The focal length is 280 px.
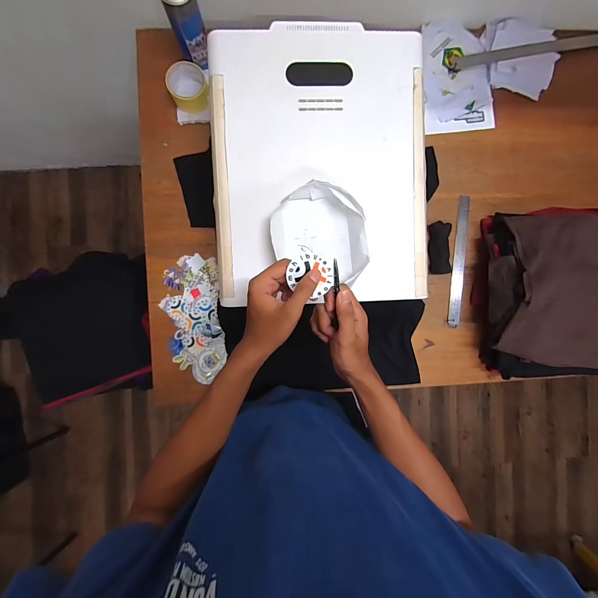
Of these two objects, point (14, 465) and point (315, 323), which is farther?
point (14, 465)

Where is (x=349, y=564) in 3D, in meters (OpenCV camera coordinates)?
(0.041, 0.218, 0.233)

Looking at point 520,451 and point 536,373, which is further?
point 520,451

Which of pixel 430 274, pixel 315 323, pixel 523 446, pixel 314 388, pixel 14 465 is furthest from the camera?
pixel 523 446

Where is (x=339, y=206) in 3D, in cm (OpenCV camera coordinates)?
(7.3, -16.9, 51.7)

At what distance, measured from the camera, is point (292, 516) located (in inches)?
10.74

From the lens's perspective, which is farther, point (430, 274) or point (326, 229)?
point (430, 274)

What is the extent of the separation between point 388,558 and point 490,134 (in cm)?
90.7

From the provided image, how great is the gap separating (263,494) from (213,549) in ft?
0.220

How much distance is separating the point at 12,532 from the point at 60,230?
150.5 cm

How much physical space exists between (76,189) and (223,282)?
145.2 centimetres

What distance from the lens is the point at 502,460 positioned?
1580 millimetres

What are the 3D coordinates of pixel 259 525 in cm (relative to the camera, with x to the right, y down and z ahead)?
(-3.7, 20.9, 26.2)

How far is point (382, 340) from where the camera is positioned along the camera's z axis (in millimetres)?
688

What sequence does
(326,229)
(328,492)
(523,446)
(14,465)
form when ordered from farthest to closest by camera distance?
(523,446) → (14,465) → (326,229) → (328,492)

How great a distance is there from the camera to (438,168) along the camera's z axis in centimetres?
70.9

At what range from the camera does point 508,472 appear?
1.586 m

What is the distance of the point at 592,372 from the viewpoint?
68.0cm

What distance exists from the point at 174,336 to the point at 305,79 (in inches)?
23.70

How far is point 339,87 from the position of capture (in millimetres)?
529

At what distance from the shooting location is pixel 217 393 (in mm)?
351

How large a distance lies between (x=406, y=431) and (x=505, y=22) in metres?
0.968

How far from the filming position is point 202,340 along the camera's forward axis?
0.682 metres
